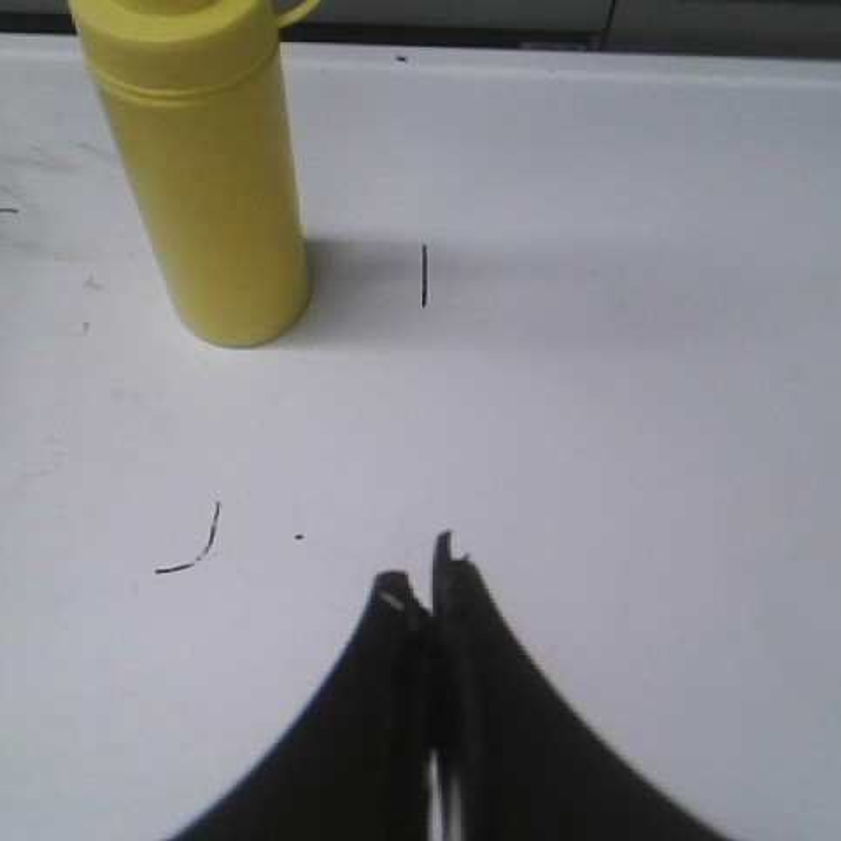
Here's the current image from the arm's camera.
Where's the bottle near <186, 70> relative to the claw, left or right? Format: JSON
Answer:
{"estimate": "left"}
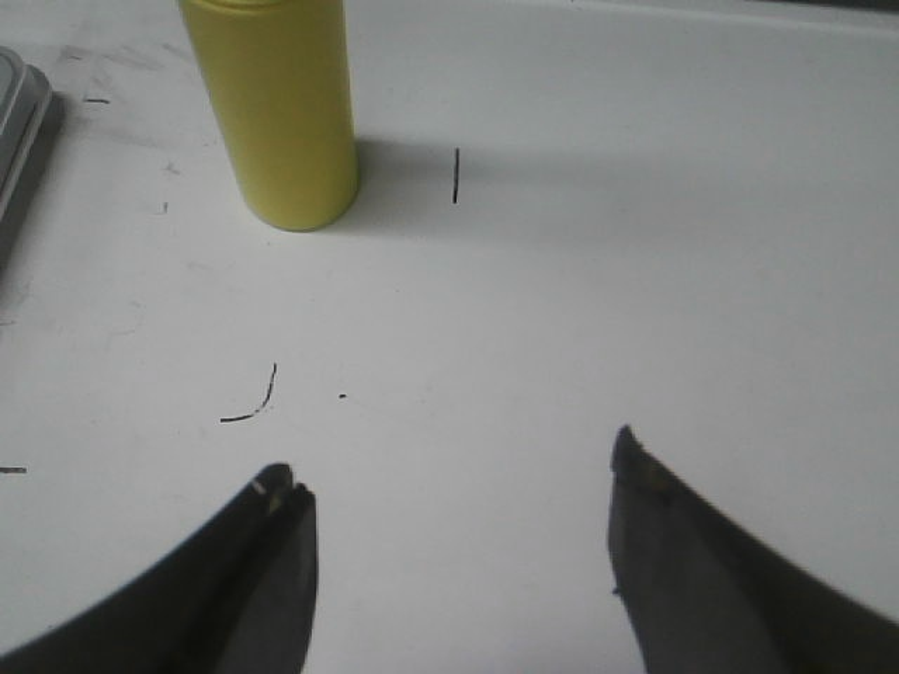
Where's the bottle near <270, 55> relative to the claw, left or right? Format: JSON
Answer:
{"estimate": "left"}
